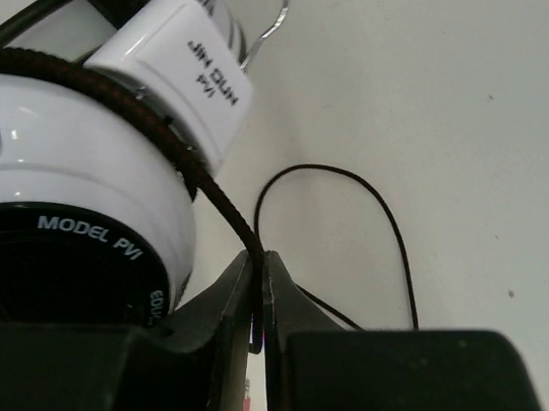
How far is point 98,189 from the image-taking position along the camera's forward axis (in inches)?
3.28

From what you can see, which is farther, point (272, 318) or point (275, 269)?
point (275, 269)

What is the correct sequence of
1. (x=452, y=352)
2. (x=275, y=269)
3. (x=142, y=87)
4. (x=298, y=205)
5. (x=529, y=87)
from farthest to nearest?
(x=529, y=87), (x=298, y=205), (x=275, y=269), (x=142, y=87), (x=452, y=352)

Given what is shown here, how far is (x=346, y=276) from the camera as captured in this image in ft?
1.18

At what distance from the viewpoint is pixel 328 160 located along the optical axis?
0.39 m

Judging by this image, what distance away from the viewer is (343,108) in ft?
1.32

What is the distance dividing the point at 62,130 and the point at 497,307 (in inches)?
15.74

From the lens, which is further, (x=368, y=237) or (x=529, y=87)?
(x=529, y=87)

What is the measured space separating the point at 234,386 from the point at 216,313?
0.02m

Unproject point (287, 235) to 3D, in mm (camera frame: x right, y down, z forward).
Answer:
(12, 28, 362)

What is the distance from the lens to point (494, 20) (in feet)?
1.49

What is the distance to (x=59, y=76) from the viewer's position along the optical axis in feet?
0.28

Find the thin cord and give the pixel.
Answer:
[393,222]

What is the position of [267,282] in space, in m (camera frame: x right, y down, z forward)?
(-0.002, 0.022, 0.111)

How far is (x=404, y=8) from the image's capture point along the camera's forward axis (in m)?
0.44

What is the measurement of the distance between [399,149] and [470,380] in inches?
15.29

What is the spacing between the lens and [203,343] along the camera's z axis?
0.06 meters

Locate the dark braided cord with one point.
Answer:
[216, 196]

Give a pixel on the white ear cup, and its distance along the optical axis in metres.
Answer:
(52,172), 0.077 metres

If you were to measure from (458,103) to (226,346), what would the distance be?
1.397 feet
